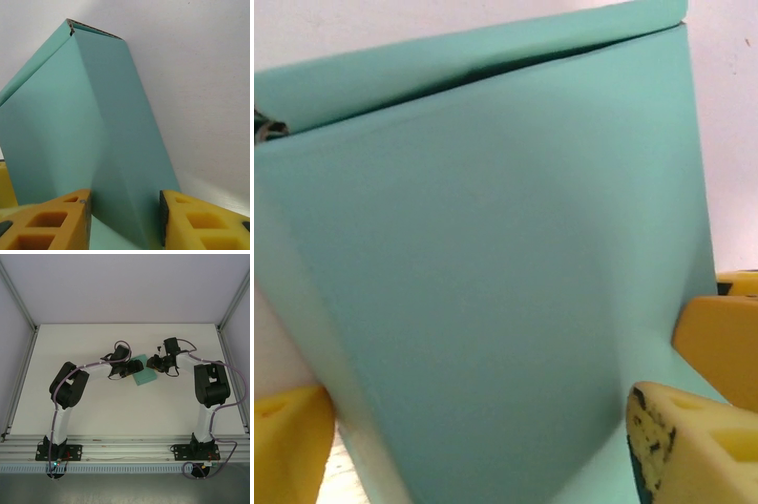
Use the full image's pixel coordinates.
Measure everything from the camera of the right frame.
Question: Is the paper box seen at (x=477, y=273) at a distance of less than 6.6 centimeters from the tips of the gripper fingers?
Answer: yes

